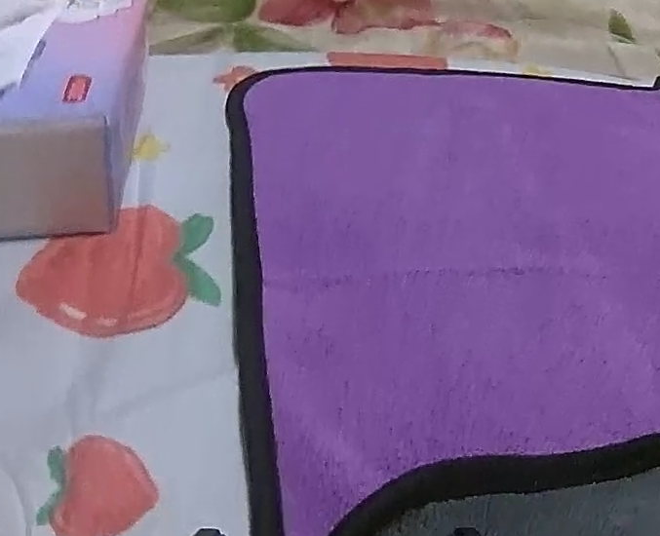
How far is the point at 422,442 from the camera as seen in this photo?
8.54 inches

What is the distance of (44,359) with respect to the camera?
23.6 centimetres

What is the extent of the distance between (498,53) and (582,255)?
0.283m

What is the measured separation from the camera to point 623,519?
18.1cm

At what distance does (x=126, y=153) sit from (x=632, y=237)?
23.2cm

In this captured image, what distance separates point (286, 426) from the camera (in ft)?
0.709

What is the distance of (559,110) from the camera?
1.352 ft

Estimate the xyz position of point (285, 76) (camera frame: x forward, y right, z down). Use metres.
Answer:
(0.412, -0.026, -0.112)

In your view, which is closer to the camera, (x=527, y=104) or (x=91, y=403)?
(x=91, y=403)

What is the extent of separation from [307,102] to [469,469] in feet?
0.857

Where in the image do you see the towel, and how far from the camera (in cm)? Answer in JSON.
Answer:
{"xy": [522, 280], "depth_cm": 28.3}

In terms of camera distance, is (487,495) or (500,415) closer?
(487,495)

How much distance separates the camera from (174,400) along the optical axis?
0.742 feet

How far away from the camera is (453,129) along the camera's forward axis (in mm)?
375

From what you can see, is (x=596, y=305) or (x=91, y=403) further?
(x=596, y=305)

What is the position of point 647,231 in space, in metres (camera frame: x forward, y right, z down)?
(0.321, 0.150, -0.021)

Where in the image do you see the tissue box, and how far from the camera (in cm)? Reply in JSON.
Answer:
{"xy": [24, 143], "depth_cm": 26.1}

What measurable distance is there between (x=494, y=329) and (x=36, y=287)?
0.570 ft

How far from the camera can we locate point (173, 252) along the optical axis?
284mm
